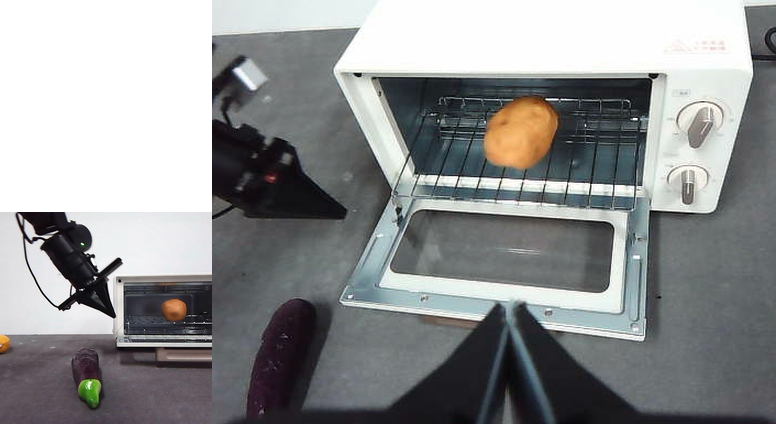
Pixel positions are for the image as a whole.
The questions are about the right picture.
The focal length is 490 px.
the orange-brown potato located at <521, 132> camera depth	48cm
est. distance the spot at <546, 306> to the spot at <392, 143>	24cm
the purple eggplant located at <279, 358> camera depth	47cm
